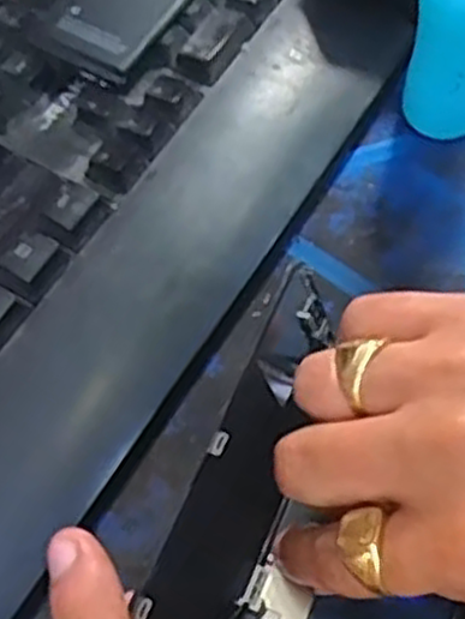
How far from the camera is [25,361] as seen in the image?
0.303 metres

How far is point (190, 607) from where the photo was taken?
0.876 feet

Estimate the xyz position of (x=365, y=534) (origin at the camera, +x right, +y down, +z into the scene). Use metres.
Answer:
(0.035, 0.059, 0.218)

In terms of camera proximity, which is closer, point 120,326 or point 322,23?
point 120,326

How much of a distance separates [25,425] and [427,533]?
0.151 m

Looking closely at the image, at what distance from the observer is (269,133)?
348 mm

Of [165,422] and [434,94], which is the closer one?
[165,422]

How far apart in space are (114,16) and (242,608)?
0.239m

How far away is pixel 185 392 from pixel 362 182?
0.387ft

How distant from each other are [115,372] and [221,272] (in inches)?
2.21

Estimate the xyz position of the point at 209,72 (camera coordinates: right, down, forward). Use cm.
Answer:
(-0.9, -9.6, 36.0)

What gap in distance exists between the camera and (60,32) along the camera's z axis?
361 mm

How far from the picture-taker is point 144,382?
314 millimetres

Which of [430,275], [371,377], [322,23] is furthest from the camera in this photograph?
[322,23]

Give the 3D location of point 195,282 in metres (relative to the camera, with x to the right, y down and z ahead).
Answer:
(-0.014, -0.010, 0.327)

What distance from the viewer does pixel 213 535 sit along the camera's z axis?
27.7 centimetres

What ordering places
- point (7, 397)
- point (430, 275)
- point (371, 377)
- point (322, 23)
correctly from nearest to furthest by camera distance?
point (371, 377)
point (7, 397)
point (430, 275)
point (322, 23)

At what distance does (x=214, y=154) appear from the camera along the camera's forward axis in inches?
13.47

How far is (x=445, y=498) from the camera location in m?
0.204

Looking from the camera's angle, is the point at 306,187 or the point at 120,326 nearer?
the point at 120,326

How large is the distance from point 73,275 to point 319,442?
0.129 m

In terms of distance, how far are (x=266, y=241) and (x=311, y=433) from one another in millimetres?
123

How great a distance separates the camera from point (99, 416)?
30.6 centimetres
